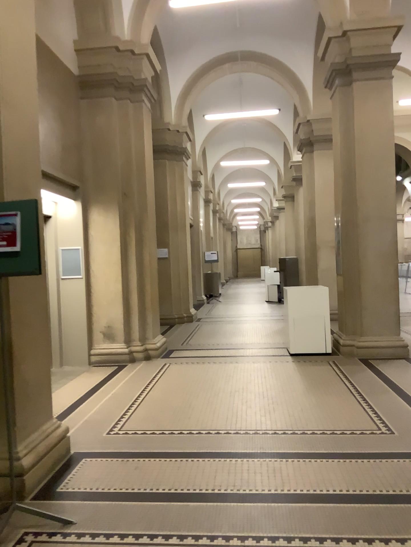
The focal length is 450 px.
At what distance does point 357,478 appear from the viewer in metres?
2.94

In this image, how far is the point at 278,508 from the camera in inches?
103

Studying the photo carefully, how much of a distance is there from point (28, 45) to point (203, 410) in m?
3.33

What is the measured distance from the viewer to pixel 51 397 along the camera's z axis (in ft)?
11.8

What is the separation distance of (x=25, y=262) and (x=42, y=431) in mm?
1463

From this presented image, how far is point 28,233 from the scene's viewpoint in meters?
2.40

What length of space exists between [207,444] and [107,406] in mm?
1415

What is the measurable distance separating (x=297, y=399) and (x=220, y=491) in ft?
6.02

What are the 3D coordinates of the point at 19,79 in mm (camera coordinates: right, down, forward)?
(-1228, -1268, 2982)

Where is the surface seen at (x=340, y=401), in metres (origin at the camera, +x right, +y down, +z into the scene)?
(1.29, 1.25, 4.36)

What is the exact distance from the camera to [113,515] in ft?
8.58

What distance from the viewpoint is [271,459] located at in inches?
129

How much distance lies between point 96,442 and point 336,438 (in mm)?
1919

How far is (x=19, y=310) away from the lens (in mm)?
2979

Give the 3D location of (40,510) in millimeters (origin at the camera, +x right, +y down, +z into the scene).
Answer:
(-949, 1371, 2604)

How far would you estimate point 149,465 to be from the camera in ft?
10.6

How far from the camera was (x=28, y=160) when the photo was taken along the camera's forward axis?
3098mm
